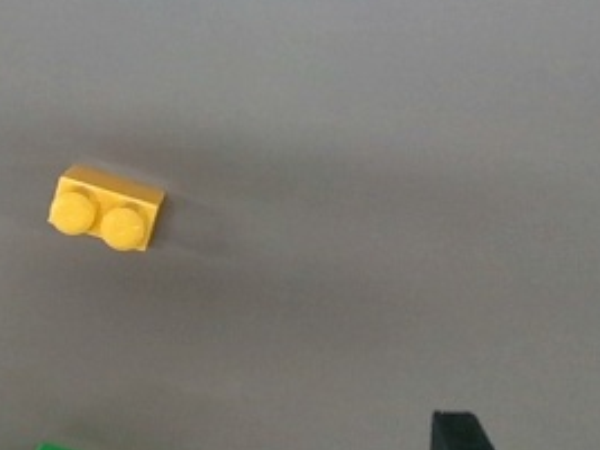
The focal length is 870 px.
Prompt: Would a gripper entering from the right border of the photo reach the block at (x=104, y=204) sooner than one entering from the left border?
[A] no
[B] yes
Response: [A]

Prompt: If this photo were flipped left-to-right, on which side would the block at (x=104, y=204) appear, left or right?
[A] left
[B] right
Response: [B]

